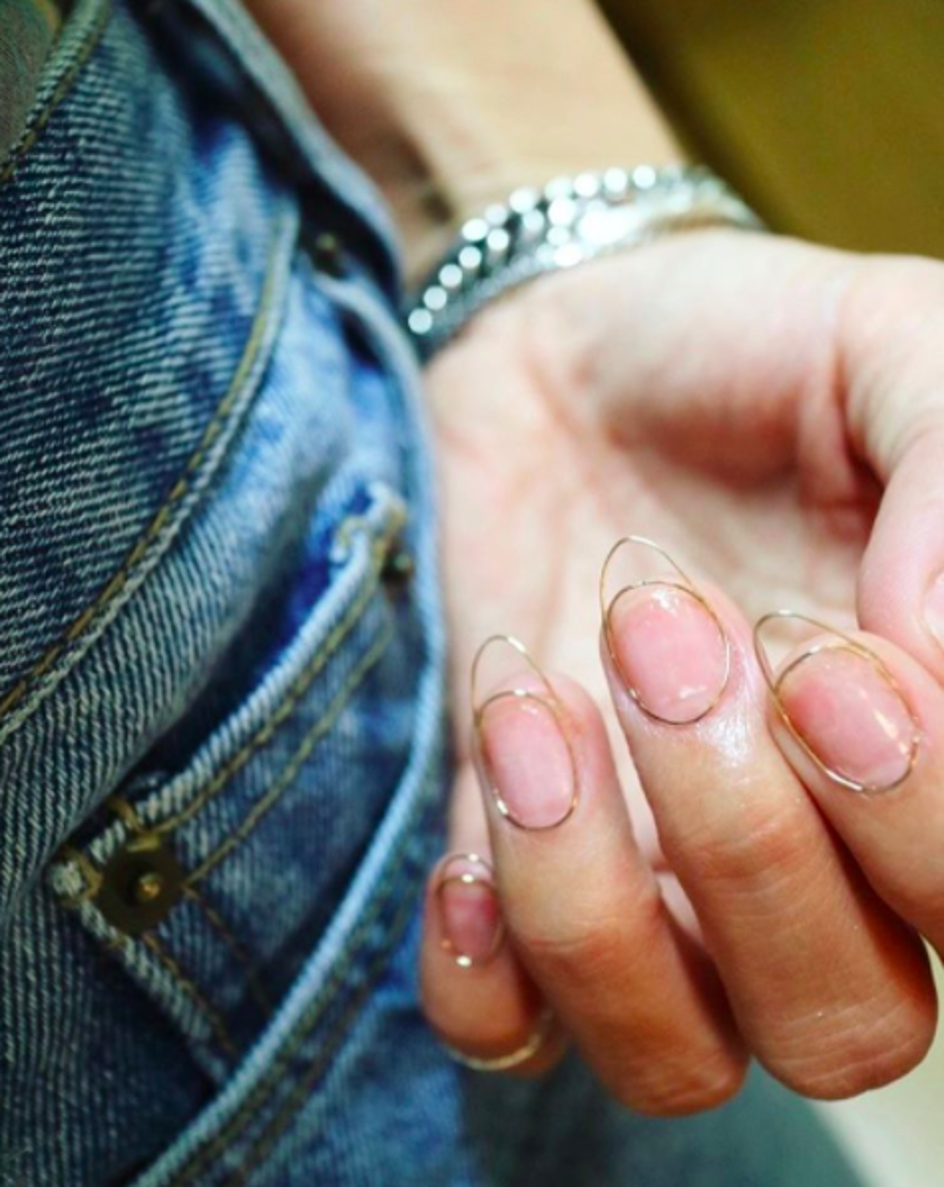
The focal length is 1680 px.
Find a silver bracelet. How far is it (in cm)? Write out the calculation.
Position in the image: (564, 237)
Edge pixels: (405, 313), (715, 178)
Size in pixels = √((715 - 405)² + (313 - 178)²) = 338 px
Actual size ≈ 5.3 cm
Distance = focal length · actual size / size in pixels = 1680 · 5.3 / 338 = 26.3 cm
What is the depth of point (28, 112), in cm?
17.7
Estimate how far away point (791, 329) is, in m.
0.211
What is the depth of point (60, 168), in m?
0.180
